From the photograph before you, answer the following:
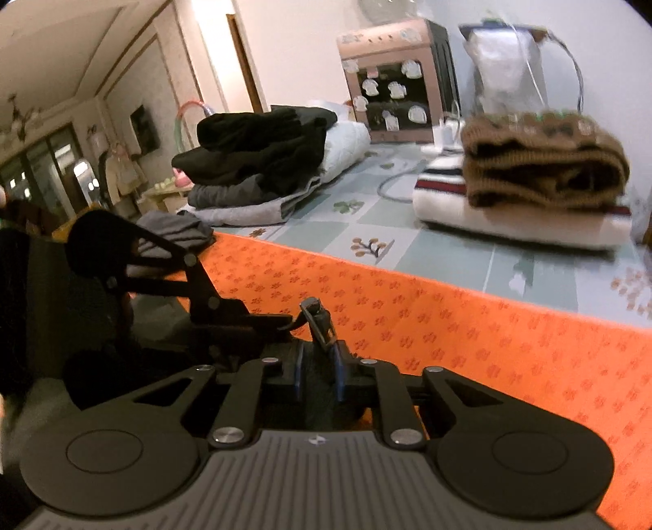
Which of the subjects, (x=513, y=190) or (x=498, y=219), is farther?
(x=498, y=219)

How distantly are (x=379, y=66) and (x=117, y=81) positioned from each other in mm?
4434

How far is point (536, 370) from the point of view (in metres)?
0.169

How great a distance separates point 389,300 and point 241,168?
34.9cm

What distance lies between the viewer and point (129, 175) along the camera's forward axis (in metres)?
3.737

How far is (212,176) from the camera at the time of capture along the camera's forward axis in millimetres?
525

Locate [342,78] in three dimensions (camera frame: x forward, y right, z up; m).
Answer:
(0.956, 0.091, 0.726)

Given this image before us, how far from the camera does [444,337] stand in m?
0.222

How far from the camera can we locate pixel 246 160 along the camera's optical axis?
471 millimetres

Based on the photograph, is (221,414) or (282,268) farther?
(282,268)

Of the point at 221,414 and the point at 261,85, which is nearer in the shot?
the point at 221,414

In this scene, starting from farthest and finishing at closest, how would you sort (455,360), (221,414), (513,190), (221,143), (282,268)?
(221,143)
(282,268)
(513,190)
(455,360)
(221,414)

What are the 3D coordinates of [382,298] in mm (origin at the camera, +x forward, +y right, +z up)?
(279, 60, -21)

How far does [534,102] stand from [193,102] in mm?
3057

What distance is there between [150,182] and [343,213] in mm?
4447

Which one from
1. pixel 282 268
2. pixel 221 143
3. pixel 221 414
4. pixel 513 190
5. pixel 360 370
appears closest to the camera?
pixel 221 414

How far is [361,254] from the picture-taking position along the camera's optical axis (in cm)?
35.6

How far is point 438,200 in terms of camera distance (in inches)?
12.69

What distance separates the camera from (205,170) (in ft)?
1.719

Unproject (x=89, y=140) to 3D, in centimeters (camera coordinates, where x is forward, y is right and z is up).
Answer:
(350.9, -362.1, 214.4)

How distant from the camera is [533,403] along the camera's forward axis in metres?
0.151

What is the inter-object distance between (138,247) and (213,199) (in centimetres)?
41.0

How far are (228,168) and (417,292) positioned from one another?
0.390m
